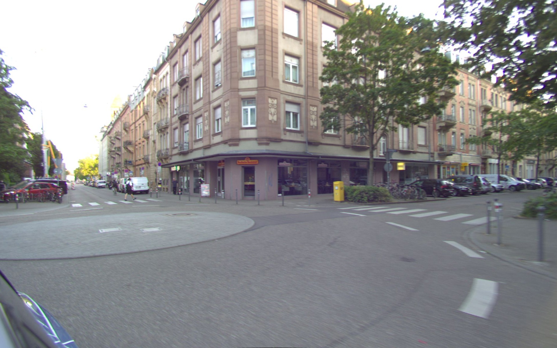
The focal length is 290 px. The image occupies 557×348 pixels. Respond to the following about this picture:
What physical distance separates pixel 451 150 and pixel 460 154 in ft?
13.5

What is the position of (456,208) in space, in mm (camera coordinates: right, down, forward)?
(9319, 1751, 14774)

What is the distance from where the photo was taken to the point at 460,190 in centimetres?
2378

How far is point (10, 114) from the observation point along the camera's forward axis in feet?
71.4

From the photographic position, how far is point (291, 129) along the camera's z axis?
72.2 ft

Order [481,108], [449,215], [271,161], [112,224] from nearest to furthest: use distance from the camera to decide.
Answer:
[112,224], [449,215], [271,161], [481,108]

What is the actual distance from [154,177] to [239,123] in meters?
24.7

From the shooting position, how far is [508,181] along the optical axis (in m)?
32.0

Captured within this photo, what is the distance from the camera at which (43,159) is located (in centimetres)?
6995

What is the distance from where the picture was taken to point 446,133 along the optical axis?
1399 inches

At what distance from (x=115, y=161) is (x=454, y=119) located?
72.0 metres

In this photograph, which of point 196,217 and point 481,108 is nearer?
point 196,217

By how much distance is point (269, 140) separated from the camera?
20340mm

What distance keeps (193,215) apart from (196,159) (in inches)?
492

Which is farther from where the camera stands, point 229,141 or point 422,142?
point 422,142

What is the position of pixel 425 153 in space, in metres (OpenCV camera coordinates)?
(16.98, -2.15, 32.56)

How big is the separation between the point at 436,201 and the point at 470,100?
28826 millimetres

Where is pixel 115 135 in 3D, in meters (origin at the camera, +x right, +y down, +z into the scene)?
(-35.65, -8.19, 65.18)

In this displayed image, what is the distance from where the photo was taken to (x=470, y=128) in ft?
130

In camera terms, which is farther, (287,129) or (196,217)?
(287,129)

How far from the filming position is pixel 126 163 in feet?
172

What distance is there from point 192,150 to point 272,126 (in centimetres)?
1031

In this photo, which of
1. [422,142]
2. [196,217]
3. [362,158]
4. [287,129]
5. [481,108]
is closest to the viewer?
[196,217]
